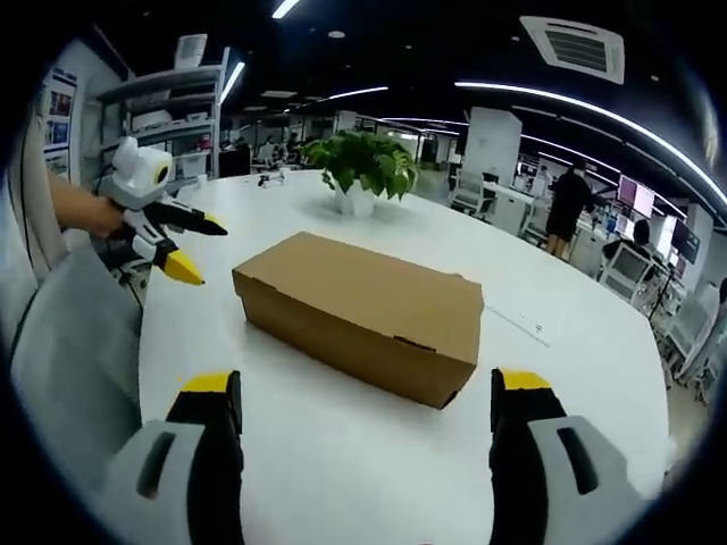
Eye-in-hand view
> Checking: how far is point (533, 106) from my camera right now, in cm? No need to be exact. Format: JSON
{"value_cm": 310}
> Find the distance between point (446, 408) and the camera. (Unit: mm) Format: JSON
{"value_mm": 229}
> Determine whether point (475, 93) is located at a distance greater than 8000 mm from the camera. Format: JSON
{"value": false}
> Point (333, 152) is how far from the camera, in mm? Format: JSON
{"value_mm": 671}
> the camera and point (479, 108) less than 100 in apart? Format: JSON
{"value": false}
